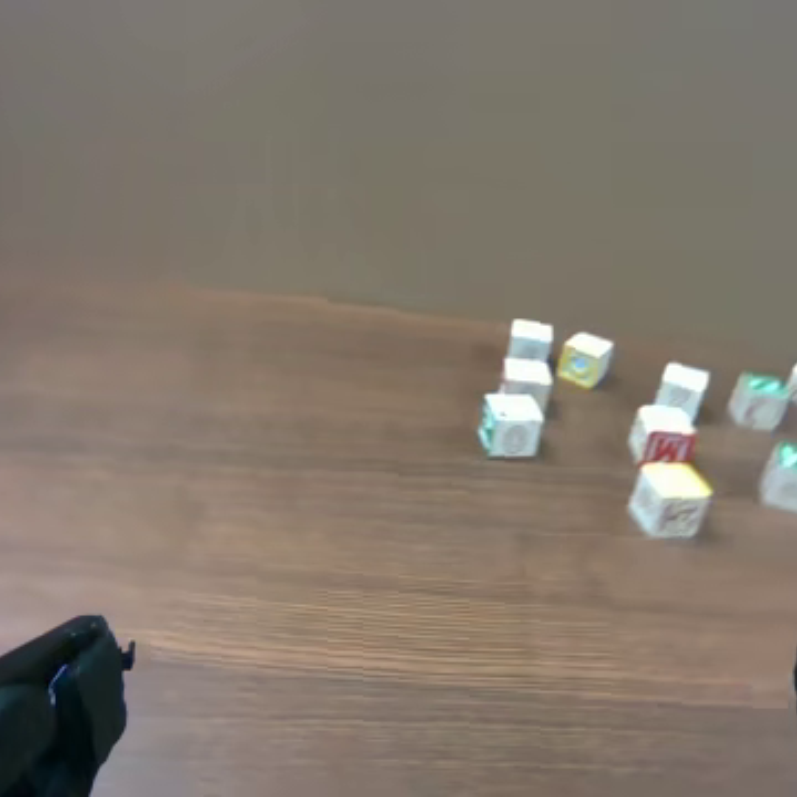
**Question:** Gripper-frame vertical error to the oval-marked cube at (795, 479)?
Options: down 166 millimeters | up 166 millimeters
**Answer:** down 166 millimeters

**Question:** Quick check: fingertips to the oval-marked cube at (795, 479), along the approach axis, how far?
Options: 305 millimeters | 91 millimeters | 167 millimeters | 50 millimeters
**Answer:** 305 millimeters

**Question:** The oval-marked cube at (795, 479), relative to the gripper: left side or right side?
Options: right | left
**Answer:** right

